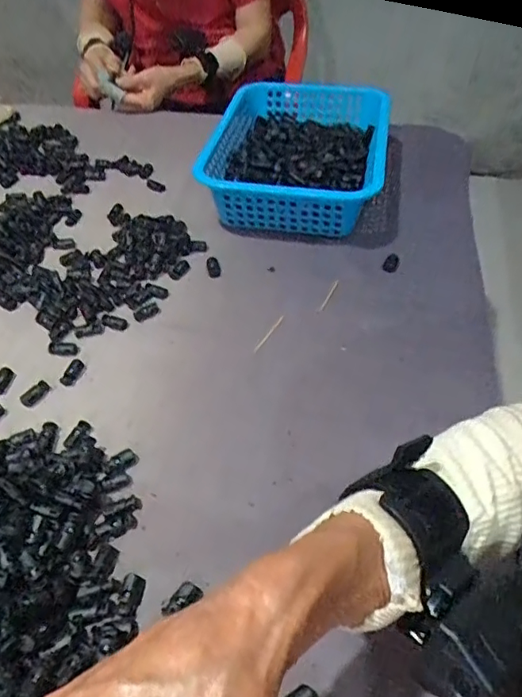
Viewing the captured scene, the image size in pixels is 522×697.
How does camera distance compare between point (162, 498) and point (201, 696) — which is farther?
point (162, 498)

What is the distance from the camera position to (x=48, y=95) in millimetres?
1709

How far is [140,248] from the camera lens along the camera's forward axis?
637mm

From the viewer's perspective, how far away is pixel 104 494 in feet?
1.408

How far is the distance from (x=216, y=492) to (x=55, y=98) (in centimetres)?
167.4

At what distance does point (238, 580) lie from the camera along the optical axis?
0.194m

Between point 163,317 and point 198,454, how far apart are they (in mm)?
181

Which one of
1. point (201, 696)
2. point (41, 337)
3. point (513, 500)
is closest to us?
point (201, 696)

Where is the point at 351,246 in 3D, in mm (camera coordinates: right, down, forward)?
(108, -122, 647)

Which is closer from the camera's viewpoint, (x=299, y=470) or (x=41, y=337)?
(x=299, y=470)

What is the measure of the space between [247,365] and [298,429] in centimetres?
8.8

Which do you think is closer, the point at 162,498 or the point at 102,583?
the point at 102,583

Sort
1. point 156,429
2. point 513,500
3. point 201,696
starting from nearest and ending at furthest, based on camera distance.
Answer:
point 201,696
point 513,500
point 156,429

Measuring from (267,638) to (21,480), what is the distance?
31.3 cm

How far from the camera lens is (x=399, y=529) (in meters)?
0.226

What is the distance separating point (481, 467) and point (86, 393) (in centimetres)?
36.2

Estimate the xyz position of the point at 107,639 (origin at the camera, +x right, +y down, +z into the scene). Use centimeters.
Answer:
(-9.9, 18.8, 34.8)

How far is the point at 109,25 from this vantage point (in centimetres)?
112.1

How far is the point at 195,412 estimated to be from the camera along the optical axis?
489 millimetres

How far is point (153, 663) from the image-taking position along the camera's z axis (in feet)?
0.542

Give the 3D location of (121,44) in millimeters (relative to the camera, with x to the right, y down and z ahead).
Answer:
(-293, -640, 1138)

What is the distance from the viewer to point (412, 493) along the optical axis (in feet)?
0.799
